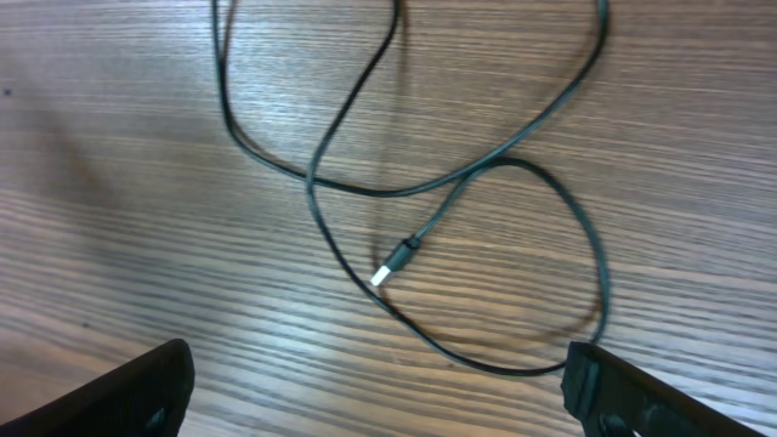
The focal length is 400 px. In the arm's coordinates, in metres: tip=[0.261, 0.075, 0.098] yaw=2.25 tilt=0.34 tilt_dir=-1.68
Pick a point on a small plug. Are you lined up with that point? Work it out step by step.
Small plug: at (403, 254)
Spot straight below the gripper: (438, 247)
Offset right in the image ≈ -0.015 m
Offset up in the image ≈ -0.002 m
Image right, in the arm's axes = (cos(yaw), sin(yaw)) = (cos(2.25), sin(2.25)) = (-0.628, 0.778)
Image up, in the arm's axes = (-sin(yaw), cos(yaw)) = (-0.778, -0.628)
Move = offset right × image right + offset up × image up = -0.015 × (-0.628, 0.778) + (-0.002) × (-0.778, -0.628) = (0.011, -0.010) m
Target = tip + move = (0.261, 0.075) + (0.011, -0.010) = (0.272, 0.065) m
Length of the move = √(0.011² + (-0.010)²) = 0.015 m
Lined up (within 0.02 m)? 0.015 < 0.02, so yes
